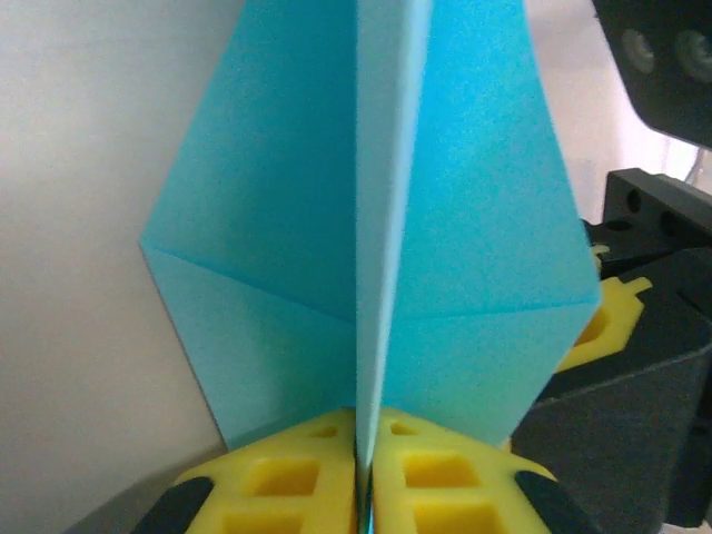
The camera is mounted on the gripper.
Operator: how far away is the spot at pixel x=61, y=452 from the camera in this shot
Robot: It's roughly 6.4 cm from the lens.
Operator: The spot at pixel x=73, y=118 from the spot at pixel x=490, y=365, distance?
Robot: Around 7.9 cm.
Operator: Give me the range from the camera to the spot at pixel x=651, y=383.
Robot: The spot at pixel x=651, y=383 sits about 7.6 cm away.
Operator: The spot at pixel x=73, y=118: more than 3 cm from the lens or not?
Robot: yep
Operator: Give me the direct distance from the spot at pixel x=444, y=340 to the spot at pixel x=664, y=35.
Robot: It's about 7.2 cm.
